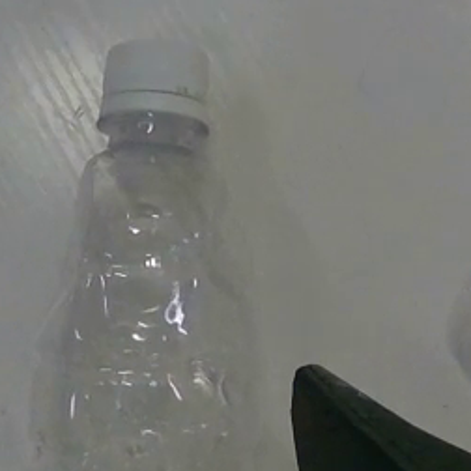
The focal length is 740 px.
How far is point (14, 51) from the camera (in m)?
0.24
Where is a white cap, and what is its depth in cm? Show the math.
Position in the image: (154, 75)
Opposite edges: (103, 83), (208, 83)
Apparent size = 208 - 103 = 105 px
Actual size ≈ 3.0 cm
Distance from the camera = focal length × actual size / apparent size = 740 × 3.0 / 105 = 21.1 cm
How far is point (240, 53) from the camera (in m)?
0.24
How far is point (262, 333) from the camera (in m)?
0.24
